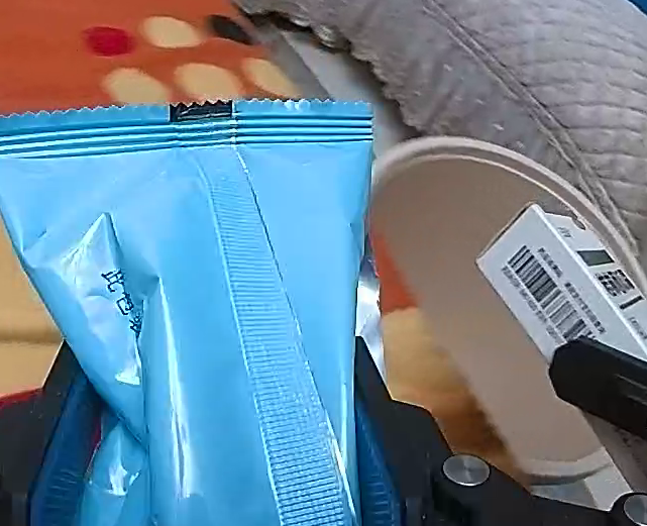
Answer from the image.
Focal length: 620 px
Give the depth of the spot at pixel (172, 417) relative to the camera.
8.6cm.
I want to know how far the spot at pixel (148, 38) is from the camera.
33.6cm.
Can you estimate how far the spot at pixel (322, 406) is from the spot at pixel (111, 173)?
5.3cm.
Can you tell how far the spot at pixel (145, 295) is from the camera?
9.5cm.
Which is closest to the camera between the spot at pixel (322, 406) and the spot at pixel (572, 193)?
The spot at pixel (322, 406).
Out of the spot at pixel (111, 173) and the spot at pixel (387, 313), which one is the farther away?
The spot at pixel (387, 313).
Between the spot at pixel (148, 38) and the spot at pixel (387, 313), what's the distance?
21.1cm.
